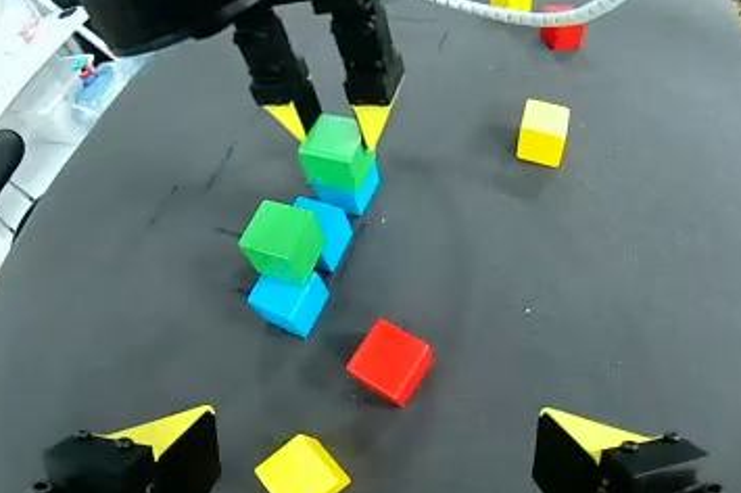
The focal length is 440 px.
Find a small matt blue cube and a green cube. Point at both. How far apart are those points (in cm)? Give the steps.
Small matt blue cube: pixel (287, 306), depth ≈ 22.6 cm
Green cube: pixel (282, 239), depth ≈ 21.3 cm
Difference across the image ≈ 3.5 cm
Depth difference = 22.6 - 21.3 = 1.3 cm
Straight-line distance = √(difference across the image² + depth difference²) = √(3.5² + 1.3²) = 3.7 cm
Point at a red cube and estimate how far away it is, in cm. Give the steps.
Pixel: (389, 360)
Opposite edges: (362, 344), (421, 380)
Apparent size = √((421 - 362)² + (380 - 344)²) = 69 px
Real size ≈ 3.3 cm
Depth = focal length · real size / apparent size = 440 · 3.3 / 69 = 21.0 cm
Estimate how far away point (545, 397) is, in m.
0.21
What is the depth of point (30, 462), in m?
0.23
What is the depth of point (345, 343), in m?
0.24
